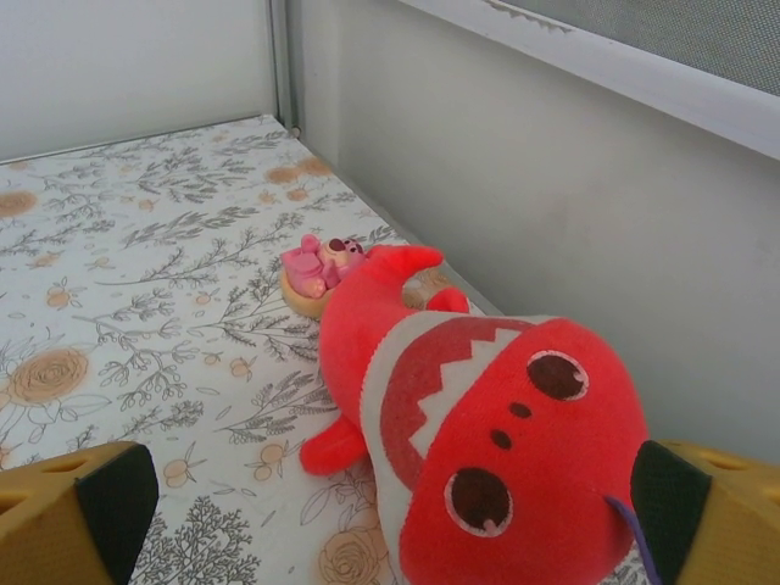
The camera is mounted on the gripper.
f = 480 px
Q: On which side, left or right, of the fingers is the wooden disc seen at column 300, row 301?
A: left
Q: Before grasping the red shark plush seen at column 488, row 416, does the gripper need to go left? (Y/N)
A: N
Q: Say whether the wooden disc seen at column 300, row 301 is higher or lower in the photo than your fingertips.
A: higher
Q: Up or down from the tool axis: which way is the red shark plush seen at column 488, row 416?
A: down
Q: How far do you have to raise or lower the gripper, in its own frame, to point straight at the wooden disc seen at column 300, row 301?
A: down: 7.6 cm
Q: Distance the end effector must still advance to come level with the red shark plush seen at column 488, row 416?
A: about 7.0 cm
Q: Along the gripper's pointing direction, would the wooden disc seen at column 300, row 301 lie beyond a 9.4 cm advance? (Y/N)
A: Y
